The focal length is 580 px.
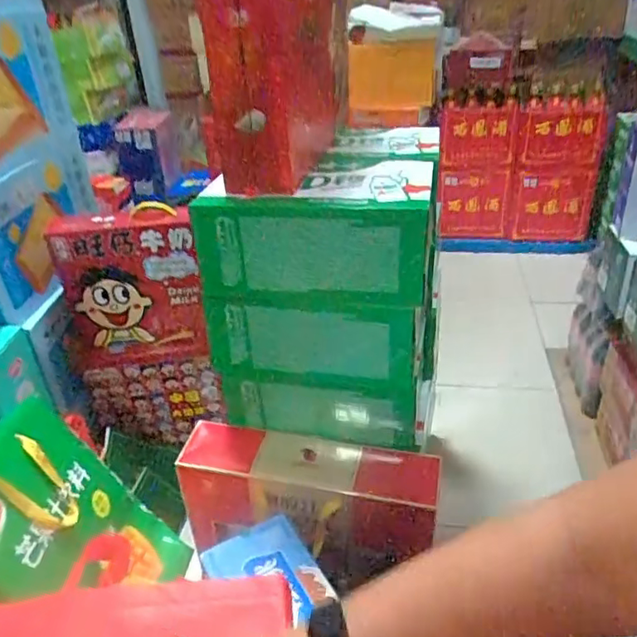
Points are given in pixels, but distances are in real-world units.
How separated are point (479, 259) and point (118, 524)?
1680 millimetres

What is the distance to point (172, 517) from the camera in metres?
1.154

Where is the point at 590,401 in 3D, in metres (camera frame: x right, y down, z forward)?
(0.705, 0.214, 1.495)

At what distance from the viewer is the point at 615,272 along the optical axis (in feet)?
3.858

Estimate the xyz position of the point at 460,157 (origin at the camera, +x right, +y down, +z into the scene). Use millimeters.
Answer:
(530, -601, 2147)

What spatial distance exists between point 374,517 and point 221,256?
1.527ft

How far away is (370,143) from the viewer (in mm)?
1015

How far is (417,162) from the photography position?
898 millimetres

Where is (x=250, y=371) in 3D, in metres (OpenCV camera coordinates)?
(-0.112, 0.089, 0.953)

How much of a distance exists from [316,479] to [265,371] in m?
0.196

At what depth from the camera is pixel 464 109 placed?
6.670 feet

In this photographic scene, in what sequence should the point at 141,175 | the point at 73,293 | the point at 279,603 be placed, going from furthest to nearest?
the point at 141,175 → the point at 73,293 → the point at 279,603

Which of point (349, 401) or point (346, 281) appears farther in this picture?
point (349, 401)

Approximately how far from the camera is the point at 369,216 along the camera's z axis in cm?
74.8

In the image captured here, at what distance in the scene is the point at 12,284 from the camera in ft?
3.383

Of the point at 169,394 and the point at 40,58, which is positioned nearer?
the point at 40,58

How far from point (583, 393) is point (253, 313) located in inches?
40.38

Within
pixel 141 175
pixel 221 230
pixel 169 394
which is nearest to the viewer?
pixel 221 230

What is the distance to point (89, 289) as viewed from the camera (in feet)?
3.691

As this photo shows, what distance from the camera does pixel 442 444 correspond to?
60.70 inches

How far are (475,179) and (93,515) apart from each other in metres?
1.802

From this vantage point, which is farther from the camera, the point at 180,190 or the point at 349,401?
the point at 180,190

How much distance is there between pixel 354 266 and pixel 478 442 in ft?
3.427
